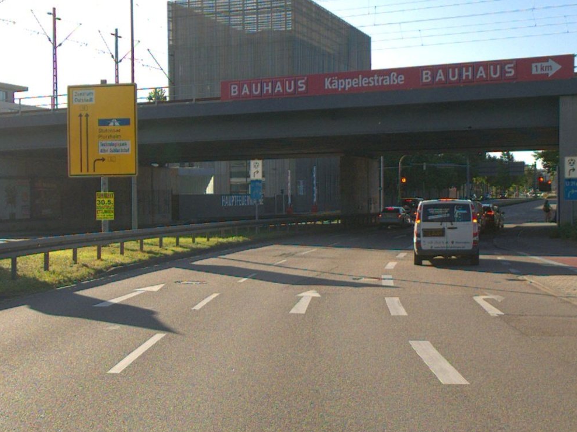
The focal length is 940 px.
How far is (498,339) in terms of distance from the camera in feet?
41.1

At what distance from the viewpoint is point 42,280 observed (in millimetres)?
19628

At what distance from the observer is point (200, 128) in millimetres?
53075

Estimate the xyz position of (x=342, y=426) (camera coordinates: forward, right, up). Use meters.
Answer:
(7.15, 0.40, -1.52)

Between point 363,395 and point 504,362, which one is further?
point 504,362

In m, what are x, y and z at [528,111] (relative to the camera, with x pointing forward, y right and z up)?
(45.20, 11.36, 4.73)

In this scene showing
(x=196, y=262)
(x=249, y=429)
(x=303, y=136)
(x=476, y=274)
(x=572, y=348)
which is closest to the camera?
(x=249, y=429)

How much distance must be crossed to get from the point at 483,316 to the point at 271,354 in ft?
18.0

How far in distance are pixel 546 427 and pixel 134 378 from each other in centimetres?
383

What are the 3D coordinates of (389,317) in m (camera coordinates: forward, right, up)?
(15.19, 1.62, -1.54)

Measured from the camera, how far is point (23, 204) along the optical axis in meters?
62.5

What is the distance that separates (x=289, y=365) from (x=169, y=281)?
39.6 ft

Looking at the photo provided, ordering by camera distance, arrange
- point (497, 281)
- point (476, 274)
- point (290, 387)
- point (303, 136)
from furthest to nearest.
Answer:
point (303, 136) → point (476, 274) → point (497, 281) → point (290, 387)

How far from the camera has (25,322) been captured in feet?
43.8

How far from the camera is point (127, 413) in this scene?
7405 millimetres

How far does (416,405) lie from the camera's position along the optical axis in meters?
8.02

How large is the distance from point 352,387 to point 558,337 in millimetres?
4999

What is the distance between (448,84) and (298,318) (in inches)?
1246

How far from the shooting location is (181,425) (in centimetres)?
700

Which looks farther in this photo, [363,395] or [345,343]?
[345,343]

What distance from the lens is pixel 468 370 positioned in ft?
32.7

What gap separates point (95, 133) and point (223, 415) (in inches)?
1010
